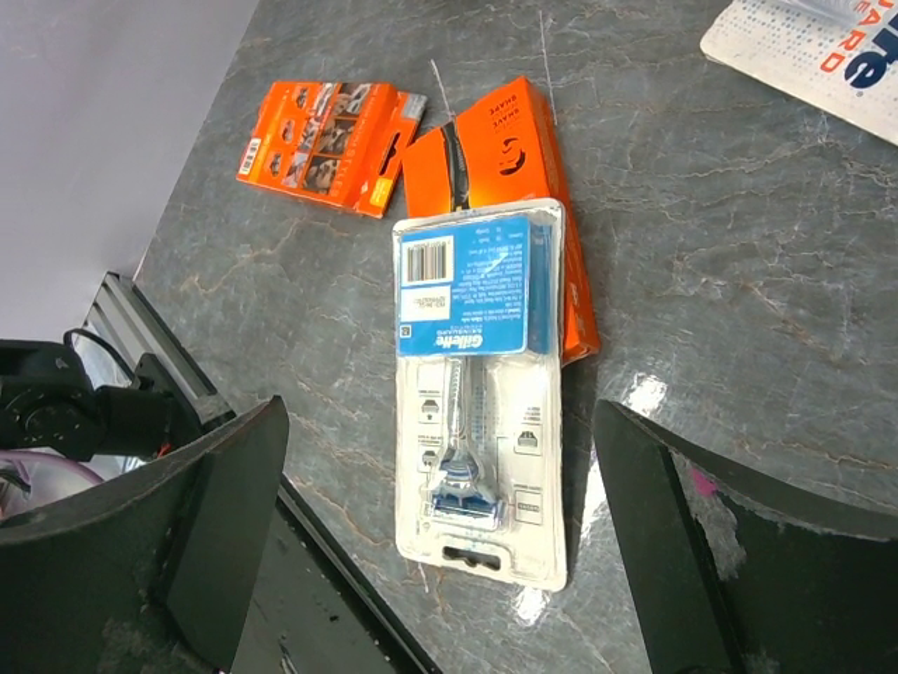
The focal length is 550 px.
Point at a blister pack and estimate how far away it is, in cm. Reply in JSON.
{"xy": [479, 273], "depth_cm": 28.3}
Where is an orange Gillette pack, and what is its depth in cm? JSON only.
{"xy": [329, 141], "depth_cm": 43.7}
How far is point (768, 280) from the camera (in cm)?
24.6
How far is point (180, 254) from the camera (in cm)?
61.1
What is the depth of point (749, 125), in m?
0.266
